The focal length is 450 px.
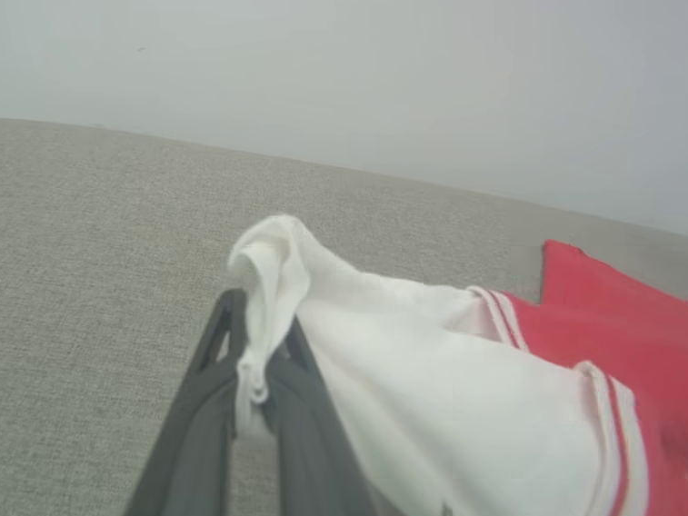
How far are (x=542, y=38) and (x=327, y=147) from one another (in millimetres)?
284

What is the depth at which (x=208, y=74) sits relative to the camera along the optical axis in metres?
0.553

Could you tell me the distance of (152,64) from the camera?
1.769 ft

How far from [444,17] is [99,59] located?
42.6 centimetres

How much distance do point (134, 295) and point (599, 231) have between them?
1.414ft

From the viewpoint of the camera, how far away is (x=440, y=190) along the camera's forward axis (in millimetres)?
458

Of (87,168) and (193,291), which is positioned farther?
(87,168)

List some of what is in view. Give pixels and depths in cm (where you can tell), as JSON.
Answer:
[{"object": "white sleeve", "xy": [470, 426]}, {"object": "pale wall", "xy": [332, 64], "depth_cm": 56.1}]

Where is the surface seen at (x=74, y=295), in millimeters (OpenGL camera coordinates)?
(-147, -21, -224)

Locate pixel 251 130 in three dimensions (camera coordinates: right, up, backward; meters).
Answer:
(-0.126, 0.174, -0.598)

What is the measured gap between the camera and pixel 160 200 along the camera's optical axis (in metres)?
0.319

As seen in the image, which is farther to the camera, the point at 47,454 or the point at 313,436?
the point at 47,454

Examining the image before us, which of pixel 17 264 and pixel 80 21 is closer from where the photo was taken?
pixel 17 264

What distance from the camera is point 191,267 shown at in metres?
0.265

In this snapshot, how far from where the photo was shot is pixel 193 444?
0.063m

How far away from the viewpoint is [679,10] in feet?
1.852

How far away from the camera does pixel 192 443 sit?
63 mm

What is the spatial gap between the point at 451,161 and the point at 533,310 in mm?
377
